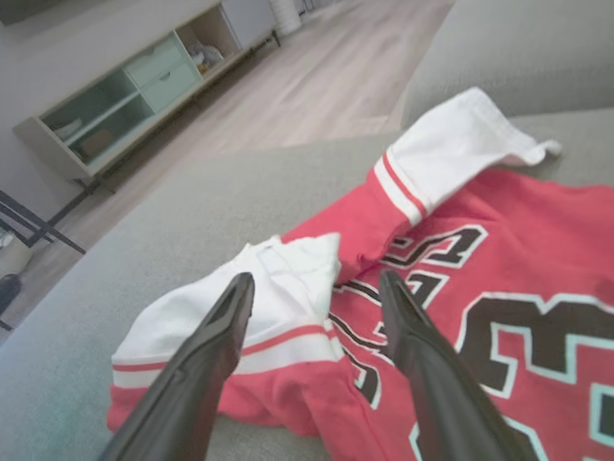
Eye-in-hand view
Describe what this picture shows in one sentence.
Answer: Two dark gripper fingers are held over a red and white garment with black lettering, which lies on a grey cushioned surface in a room with a wooden floor and a low cabinet.
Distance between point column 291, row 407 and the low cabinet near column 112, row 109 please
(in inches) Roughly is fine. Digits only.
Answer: 87
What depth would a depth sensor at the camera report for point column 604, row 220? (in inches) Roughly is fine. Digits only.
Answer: 6
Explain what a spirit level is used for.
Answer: It is used to check whether a surface is perfectly horizontal or vertical.
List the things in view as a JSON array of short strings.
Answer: ["red and white garment with black lettering", "two dark gripper fingers", "grey cushioned surface", "low cabinet with open shelves and drawers", "wooden floor", "pale wall", "dark thin-legged object at the left edge"]
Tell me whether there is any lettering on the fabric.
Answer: Yes, there is.
